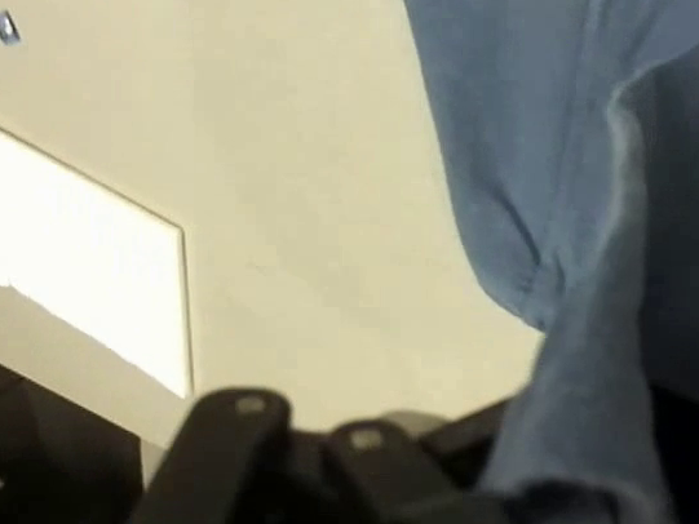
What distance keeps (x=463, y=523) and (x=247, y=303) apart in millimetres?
460

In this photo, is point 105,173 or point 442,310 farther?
point 105,173

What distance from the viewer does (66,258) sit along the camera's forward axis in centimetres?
66.7

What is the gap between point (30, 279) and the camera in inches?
28.23

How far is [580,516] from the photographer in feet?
0.329

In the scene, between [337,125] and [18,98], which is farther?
[18,98]

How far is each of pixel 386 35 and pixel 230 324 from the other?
23.9 cm

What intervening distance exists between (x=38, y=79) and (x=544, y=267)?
0.357 metres

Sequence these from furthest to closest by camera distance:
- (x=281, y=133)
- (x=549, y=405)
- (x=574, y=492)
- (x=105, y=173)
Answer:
1. (x=105, y=173)
2. (x=281, y=133)
3. (x=549, y=405)
4. (x=574, y=492)

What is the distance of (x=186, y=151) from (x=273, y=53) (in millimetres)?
100

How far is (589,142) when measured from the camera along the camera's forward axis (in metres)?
0.345

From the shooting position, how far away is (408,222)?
0.441 meters

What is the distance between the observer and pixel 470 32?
0.356 metres

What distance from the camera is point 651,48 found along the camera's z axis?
1.039ft

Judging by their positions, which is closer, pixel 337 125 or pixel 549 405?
pixel 549 405

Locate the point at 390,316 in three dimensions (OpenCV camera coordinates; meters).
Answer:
(0.021, 0.028, 0.480)

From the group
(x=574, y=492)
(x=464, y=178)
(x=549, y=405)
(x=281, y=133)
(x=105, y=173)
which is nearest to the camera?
(x=574, y=492)

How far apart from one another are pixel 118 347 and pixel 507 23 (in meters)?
0.428

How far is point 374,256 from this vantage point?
18.37 inches

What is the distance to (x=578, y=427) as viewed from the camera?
12.1 centimetres

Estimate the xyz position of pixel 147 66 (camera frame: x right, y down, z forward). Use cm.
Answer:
(-10.7, -10.5, 51.4)

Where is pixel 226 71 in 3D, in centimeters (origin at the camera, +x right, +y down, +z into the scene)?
(-6.0, -9.5, 47.4)

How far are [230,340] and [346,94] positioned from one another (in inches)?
8.33
